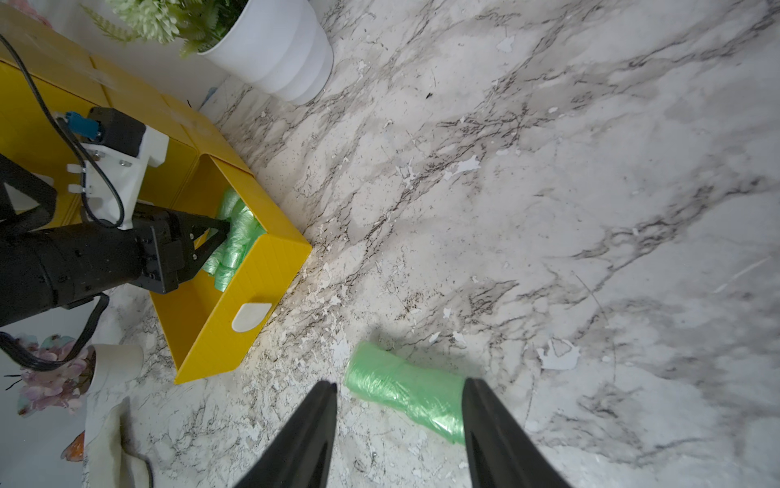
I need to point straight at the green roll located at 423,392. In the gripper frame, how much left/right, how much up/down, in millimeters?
The gripper should go 22 millimeters right and 90 millimeters down.
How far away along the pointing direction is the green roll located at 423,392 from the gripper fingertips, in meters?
Looks like 0.069 meters.
